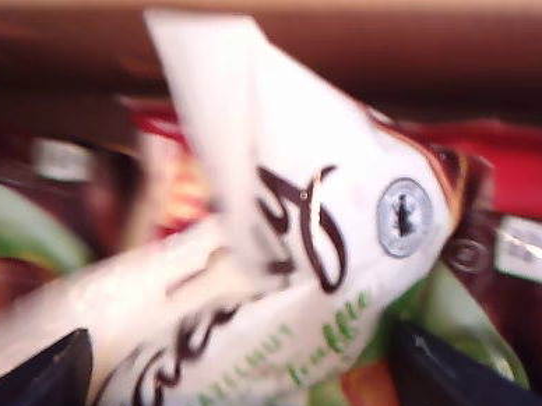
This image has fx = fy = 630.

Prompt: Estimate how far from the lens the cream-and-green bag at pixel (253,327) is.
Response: Roughly 11.2 centimetres.

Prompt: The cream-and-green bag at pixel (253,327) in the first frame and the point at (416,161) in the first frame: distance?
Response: Roughly 4.1 centimetres.

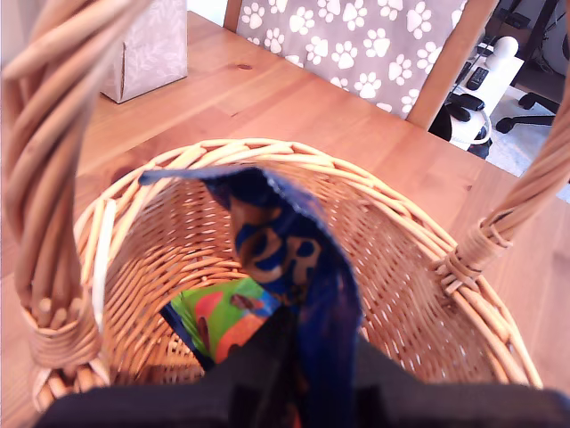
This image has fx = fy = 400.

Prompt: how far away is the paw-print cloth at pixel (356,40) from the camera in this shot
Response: Roughly 49.3 centimetres.

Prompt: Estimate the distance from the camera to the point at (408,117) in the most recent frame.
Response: Roughly 50.0 centimetres.

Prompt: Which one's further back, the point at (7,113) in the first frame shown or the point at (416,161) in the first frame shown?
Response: The point at (7,113) in the first frame shown.

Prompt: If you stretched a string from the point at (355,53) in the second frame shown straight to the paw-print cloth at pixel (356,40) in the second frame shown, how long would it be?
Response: Roughly 1.5 centimetres.

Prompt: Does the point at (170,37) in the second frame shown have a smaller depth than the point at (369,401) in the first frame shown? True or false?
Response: False.

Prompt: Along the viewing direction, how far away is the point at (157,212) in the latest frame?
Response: Roughly 21.2 centimetres.

